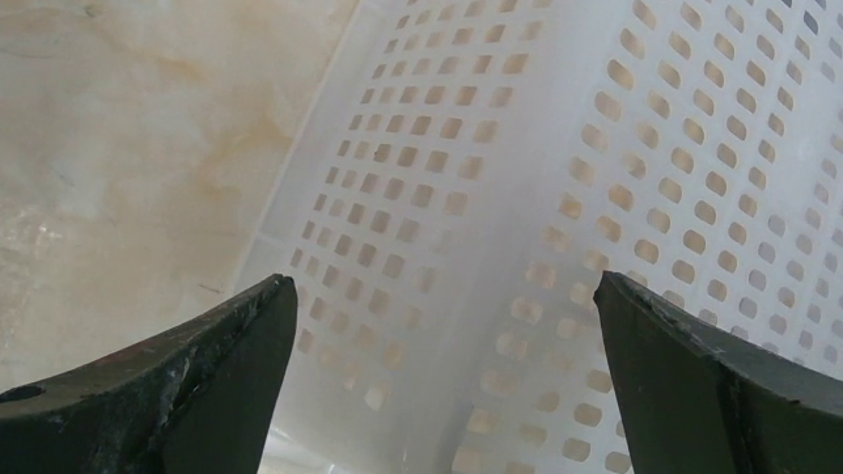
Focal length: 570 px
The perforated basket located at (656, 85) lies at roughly 156 mm from the camera.
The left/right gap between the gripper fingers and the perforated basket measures 58 mm to the right.
